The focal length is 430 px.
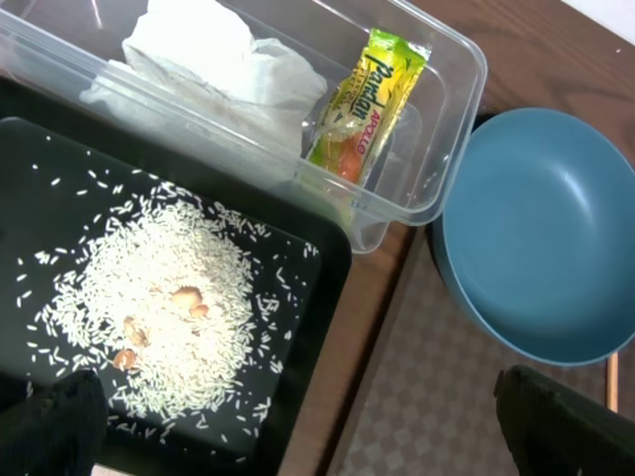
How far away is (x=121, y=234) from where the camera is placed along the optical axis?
0.291 meters

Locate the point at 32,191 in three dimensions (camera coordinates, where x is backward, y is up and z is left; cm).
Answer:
(-28.1, 3.2, 19.3)

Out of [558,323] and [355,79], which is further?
[558,323]

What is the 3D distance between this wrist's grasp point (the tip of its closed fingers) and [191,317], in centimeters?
21.6

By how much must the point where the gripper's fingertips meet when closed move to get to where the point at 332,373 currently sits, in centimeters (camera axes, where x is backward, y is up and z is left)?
(-22.5, -6.7, -1.6)

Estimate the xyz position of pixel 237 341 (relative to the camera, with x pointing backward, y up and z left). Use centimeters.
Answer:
(-30.2, -7.3, 5.7)

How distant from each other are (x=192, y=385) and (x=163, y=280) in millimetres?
74

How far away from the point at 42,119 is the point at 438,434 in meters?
0.368

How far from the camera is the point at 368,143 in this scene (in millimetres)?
319

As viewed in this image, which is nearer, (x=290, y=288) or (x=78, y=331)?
(x=78, y=331)

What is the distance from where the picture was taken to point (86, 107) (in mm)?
283

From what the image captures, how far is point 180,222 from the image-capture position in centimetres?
30.4

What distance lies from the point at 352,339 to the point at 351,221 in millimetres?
91

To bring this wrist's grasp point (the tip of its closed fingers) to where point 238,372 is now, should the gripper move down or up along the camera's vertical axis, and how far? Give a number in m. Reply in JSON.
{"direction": "down", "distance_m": 0.060}

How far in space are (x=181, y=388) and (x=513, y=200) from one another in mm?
314

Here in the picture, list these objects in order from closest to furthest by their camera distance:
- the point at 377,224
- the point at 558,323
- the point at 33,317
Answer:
the point at 33,317 < the point at 377,224 < the point at 558,323

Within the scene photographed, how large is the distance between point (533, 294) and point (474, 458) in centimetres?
14.4

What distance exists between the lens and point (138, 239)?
0.964 ft

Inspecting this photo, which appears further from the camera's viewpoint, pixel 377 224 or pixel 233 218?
pixel 377 224

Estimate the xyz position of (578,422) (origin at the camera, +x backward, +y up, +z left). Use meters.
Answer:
(-0.071, -0.030, -0.043)

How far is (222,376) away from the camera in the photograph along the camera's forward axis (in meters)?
0.295

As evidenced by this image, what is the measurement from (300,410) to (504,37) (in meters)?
0.390

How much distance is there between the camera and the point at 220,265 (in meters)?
0.307

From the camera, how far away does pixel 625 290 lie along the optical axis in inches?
14.43

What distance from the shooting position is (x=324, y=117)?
314mm

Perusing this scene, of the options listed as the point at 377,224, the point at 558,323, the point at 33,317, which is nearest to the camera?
the point at 33,317

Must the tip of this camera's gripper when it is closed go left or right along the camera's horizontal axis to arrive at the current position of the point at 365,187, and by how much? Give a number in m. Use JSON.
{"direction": "right", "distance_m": 0.041}
